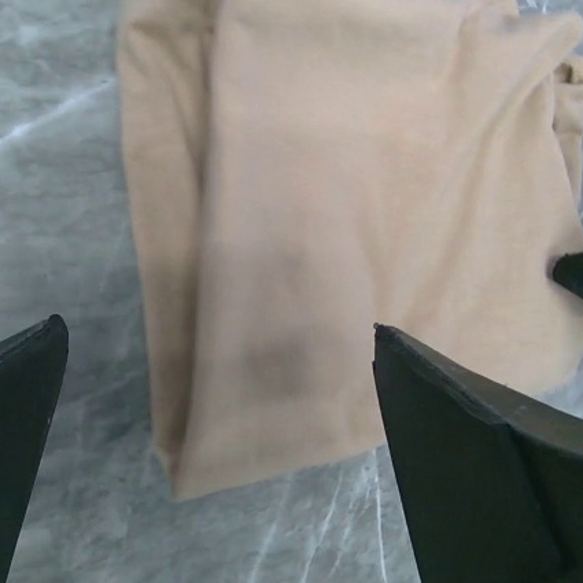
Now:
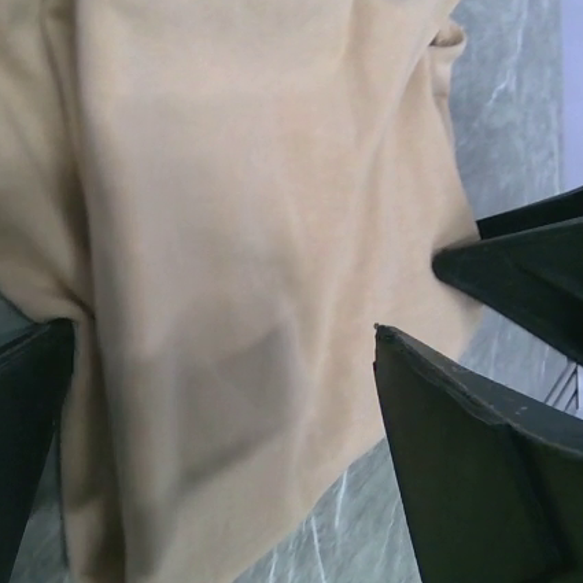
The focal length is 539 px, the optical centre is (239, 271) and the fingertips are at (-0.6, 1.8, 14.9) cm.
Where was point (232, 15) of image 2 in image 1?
[333, 37]
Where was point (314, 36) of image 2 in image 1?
[418, 59]
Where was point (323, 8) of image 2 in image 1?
[423, 37]
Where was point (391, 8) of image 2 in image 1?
[496, 42]
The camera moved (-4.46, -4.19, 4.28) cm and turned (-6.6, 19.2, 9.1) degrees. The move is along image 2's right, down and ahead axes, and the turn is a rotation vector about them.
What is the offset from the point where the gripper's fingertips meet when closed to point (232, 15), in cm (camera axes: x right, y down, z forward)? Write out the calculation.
In image 1: (333, 37)
Lens distortion: small
With the camera's turn undone = (333, 37) rotated by (6.6, -19.2, -9.1) degrees = (105, -42)
Parallax in x = 105 - 232 = -127 px
Pixels from centre = 105 - 239 = -134 px
Depth = (focal length * move right - pixels from centre * move ahead) / parallax = (539 * (-4.46) - (-134) * 4.28) / (-127) = (-2403.94 - (-573.52)) / (-127) = -1830.42 / (-127) = 14.4 cm
Right of the camera = (x - centre x) * depth / focal length = (232 - 239) * 14.4 / 539 = -0.2 cm
Down from the camera = (y - centre y) * depth / focal length = (15 - 271) * 14.4 / 539 = -6.8 cm
From the fingertips = (right, down, depth) - fingertips = (-0.2, -6.8, 14.4) - (-0.6, 1.8, 14.9) = (0.4, -8.6, -0.5) cm
Between the fingers? no
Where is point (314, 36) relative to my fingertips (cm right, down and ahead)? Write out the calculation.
In image 1: (418, 59)
Lens distortion: small
With the camera's turn undone = (418, 59) rotated by (6.6, -19.2, -9.1) degrees = (196, -18)
Parallax in x = 196 - 314 = -118 px
Pixels from centre = 196 - 239 = -43 px
Depth = (focal length * move right - pixels from centre * move ahead) / parallax = (539 * (-4.46) - (-43) * 4.28) / (-118) = (-2403.94 - (-184.04)) / (-118) = -2219.9 / (-118) = 18.8 cm
Right of the camera = (x - centre x) * depth / focal length = (314 - 239) * 18.8 / 539 = 2.6 cm
Down from the camera = (y - centre y) * depth / focal length = (36 - 271) * 18.8 / 539 = -8.2 cm
From the fingertips = (right, down, depth) - fingertips = (2.6, -8.2, 18.8) - (-0.6, 1.8, 14.9) = (3.2, -10.0, 3.9) cm
Between the fingers? no
